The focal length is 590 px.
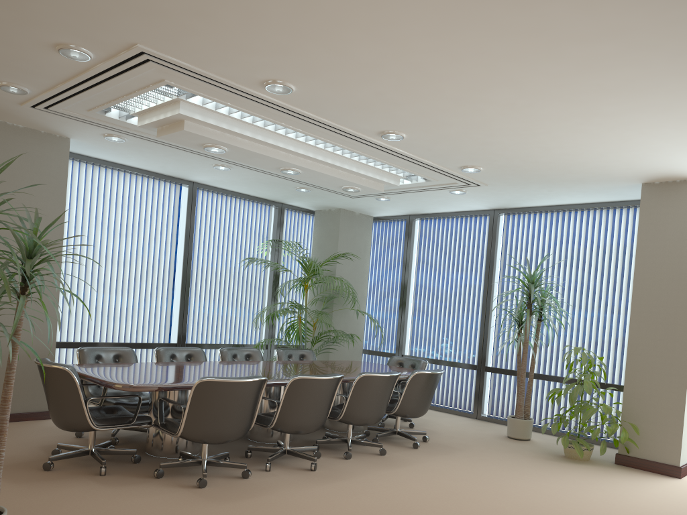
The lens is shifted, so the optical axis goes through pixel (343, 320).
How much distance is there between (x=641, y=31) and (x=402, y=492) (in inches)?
139

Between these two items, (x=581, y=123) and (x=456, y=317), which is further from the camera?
(x=456, y=317)

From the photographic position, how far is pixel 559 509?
4656 mm

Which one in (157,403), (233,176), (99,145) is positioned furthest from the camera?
(233,176)

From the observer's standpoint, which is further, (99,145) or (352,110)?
(99,145)

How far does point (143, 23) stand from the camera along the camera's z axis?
3519 millimetres

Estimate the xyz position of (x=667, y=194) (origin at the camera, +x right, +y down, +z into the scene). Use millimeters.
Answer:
(3382, -1310, 6169)

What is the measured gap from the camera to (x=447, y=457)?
610cm

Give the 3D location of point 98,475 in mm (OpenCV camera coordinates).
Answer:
(-1909, 1208, 4618)

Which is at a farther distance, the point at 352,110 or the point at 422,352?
the point at 422,352

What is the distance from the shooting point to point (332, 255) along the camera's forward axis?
31.3 feet

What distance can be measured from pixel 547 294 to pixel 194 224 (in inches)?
193

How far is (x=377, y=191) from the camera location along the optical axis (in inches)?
275

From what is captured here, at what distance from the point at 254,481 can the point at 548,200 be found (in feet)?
17.2

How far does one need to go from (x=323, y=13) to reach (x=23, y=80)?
2.83 metres

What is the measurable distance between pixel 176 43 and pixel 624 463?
5.84 m

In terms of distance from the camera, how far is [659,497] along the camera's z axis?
5228 mm

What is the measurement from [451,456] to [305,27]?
437 cm

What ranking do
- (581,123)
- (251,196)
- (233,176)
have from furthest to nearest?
(251,196) > (233,176) > (581,123)

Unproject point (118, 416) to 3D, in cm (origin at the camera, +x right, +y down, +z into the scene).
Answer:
(-190, 81, 500)

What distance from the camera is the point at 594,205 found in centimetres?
752

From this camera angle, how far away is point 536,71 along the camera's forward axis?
375 cm

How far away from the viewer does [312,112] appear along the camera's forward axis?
16.1ft
